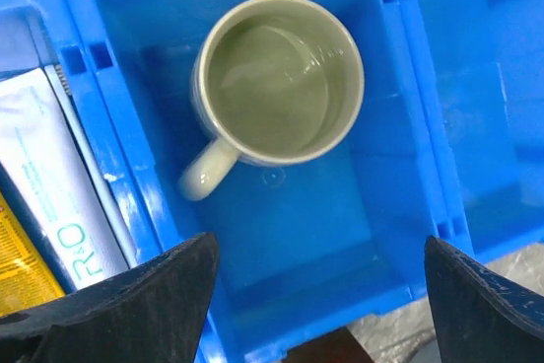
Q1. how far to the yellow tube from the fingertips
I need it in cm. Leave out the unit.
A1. 23

